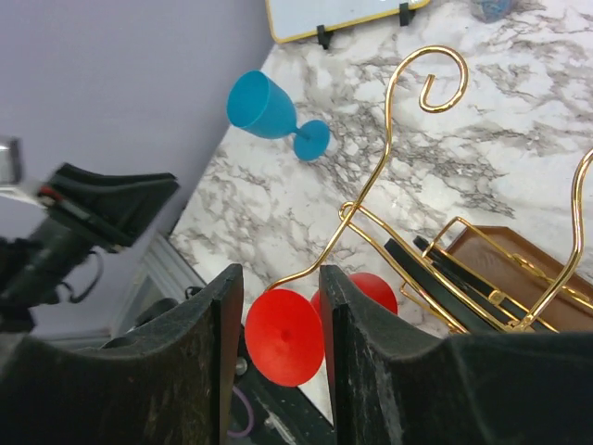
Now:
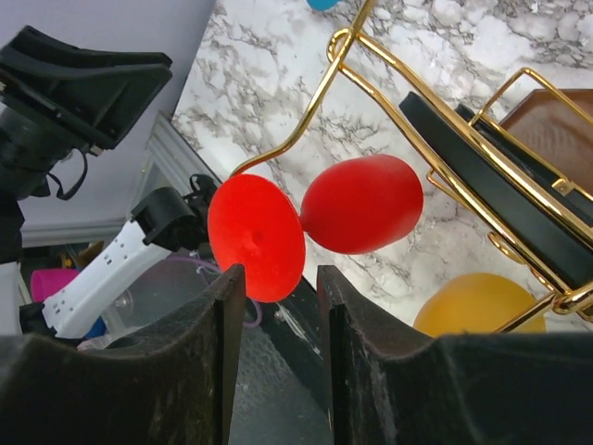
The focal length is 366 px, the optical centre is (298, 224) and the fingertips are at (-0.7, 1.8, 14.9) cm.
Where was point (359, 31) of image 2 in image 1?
[359, 204]
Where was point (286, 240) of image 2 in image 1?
[309, 337]
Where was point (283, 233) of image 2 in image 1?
[308, 332]
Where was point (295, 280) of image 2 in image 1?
[313, 371]
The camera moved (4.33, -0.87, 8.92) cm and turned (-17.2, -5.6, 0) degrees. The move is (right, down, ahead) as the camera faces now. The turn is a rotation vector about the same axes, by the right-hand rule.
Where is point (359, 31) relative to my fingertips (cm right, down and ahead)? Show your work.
In image 1: (359, 204)
Lens distortion: small
With the camera's turn undone = (359, 204) rotated by (17.2, 5.6, 0) degrees = (402, 87)
Parallax in y = 87 − 31 = 56 px
Pixels from centre = 87 − 224 = -137 px
Depth = (focal length × move down − pixels from centre × move ahead) ÷ parallax = (366 × (-0.87) − (-137) × 8.92) ÷ 56 = (-318.42 − (-1222.04)) ÷ 56 = 903.62 ÷ 56 = 16.1 cm
Right of the camera = (x − centre x) × depth ÷ focal length = (359 − 298) × 16.1 ÷ 366 = 2.7 cm
Down from the camera = (y − centre y) × depth ÷ focal length = (31 − 224) × 16.1 ÷ 366 = -8.5 cm
Offset = (right, down, depth) − fingertips = (2.7, -8.5, 16.1) − (-0.7, 1.8, 14.9) = (3.4, -10.3, 1.2) cm
Between the fingers? no
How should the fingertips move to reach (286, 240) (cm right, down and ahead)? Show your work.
In image 1: (309, 337)
Lens distortion: small
With the camera's turn undone = (309, 337) rotated by (17.2, 5.6, 0) degrees = (344, 224)
Parallax in x = 344 − 286 = 58 px
Pixels from centre = 344 − 298 = 46 px
Depth = (focal length × move right − pixels from centre × move ahead) ÷ parallax = (366 × 4.33 − 46 × 8.92) ÷ 58 = (1584.78 − 410.32) ÷ 58 = 1174.46 ÷ 58 = 20.2 cm
Right of the camera = (x − centre x) × depth ÷ focal length = (286 − 298) × 20.2 ÷ 366 = -0.7 cm
Down from the camera = (y − centre y) × depth ÷ focal length = (240 − 224) × 20.2 ÷ 366 = 0.9 cm
Offset = (right, down, depth) − fingertips = (-0.7, 0.9, 20.2) − (-0.7, 1.8, 14.9) = (0.0, -0.9, 5.3) cm
Between the fingers? no
